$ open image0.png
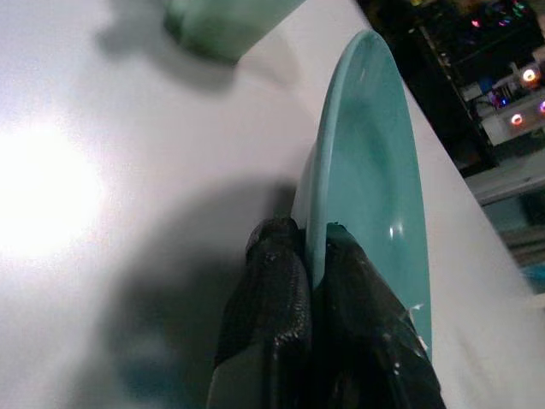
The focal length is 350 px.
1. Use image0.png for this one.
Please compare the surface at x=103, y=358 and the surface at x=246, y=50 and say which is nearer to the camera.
the surface at x=103, y=358
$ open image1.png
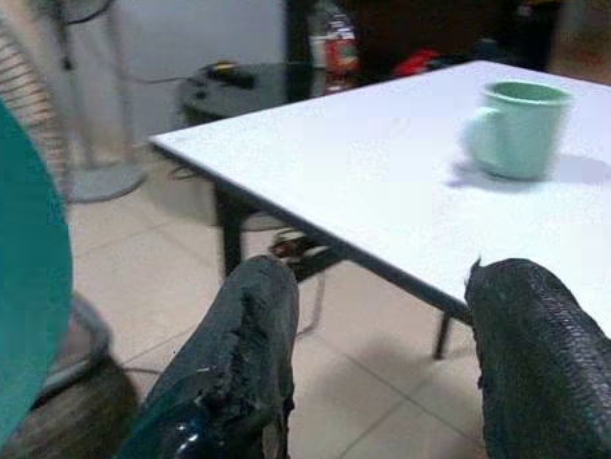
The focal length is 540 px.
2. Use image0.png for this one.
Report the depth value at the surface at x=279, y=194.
8.1 inches
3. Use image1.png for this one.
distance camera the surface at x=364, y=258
15.7 inches
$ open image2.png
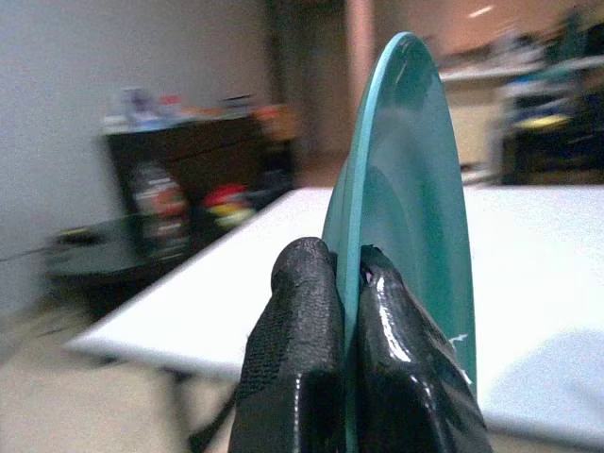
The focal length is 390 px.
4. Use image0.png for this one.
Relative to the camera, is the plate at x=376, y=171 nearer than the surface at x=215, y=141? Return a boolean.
false
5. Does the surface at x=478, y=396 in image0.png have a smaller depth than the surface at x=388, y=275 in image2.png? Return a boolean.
false
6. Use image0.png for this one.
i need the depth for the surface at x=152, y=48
6.8 inches
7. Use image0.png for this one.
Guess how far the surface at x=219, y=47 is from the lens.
8.0 inches
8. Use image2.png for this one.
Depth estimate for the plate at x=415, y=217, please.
8.1 inches
